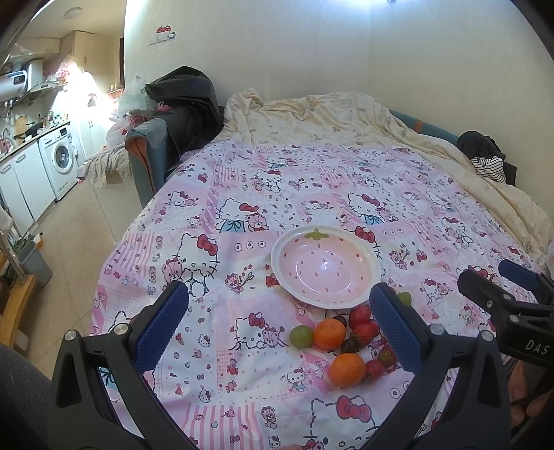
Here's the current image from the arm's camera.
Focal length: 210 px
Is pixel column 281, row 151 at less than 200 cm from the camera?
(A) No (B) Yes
(B) Yes
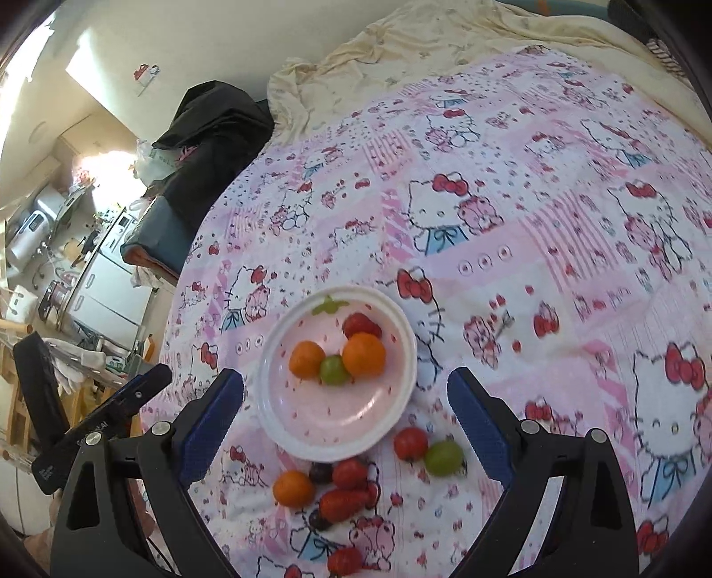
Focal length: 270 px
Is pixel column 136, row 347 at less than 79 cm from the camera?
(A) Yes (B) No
(B) No
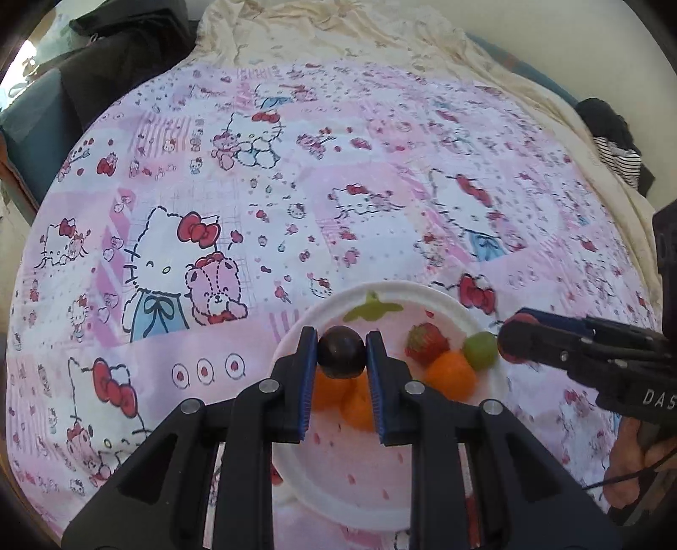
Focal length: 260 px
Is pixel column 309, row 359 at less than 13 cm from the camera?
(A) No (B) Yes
(B) Yes
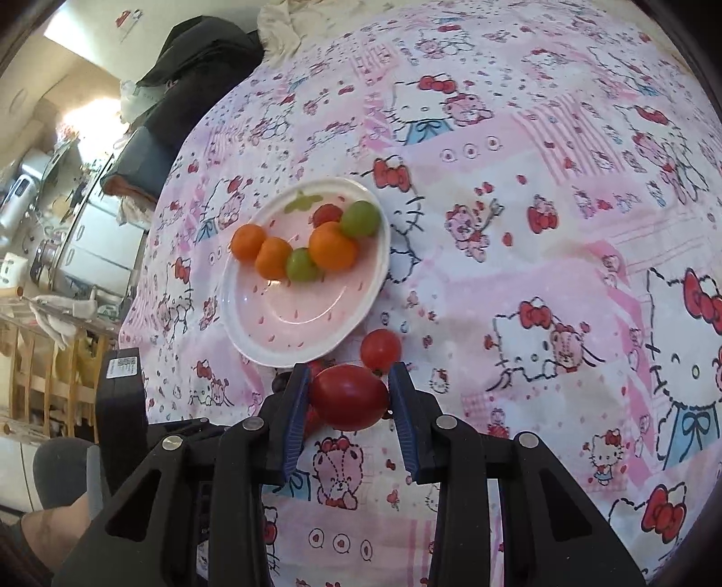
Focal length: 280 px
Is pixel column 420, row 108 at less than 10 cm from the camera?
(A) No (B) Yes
(A) No
